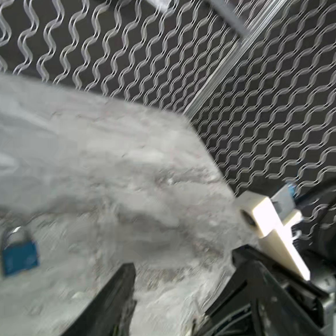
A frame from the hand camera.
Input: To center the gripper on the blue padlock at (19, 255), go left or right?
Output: Left.
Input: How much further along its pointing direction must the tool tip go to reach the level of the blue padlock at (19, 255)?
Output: 12.7 centimetres.
